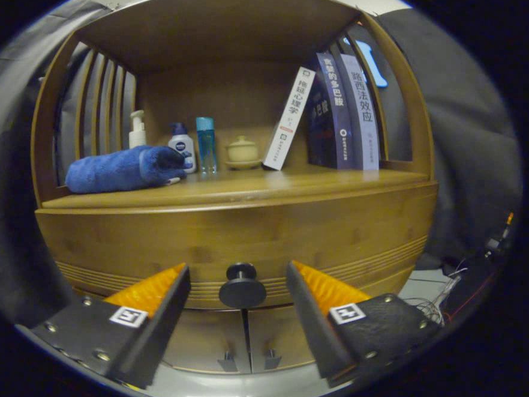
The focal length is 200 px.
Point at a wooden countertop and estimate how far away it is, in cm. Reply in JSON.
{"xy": [271, 187], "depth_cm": 17.9}
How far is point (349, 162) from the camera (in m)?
0.303
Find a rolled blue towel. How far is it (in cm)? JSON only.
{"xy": [125, 170], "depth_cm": 21.6}
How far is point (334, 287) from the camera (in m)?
0.098
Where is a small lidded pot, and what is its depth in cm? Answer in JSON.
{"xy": [243, 151], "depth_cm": 40.5}
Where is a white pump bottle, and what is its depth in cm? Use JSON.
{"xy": [137, 129], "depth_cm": 39.7}
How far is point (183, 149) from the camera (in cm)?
43.5
